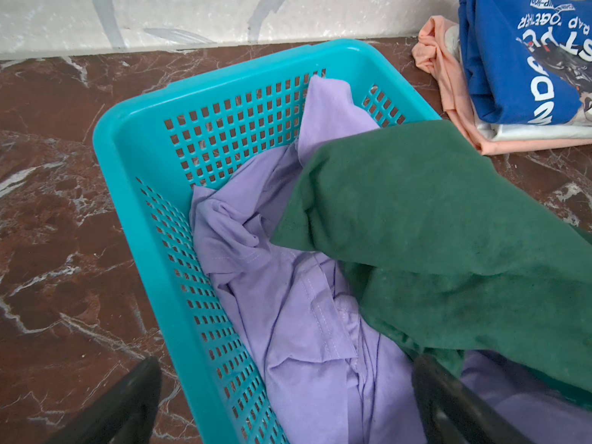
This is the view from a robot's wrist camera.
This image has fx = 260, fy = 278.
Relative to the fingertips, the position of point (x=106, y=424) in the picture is lower.
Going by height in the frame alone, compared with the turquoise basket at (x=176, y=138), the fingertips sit lower.
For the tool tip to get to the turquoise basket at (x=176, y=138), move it 9.5 centimetres left, 5.2 centimetres up and 17.2 centimetres forward.
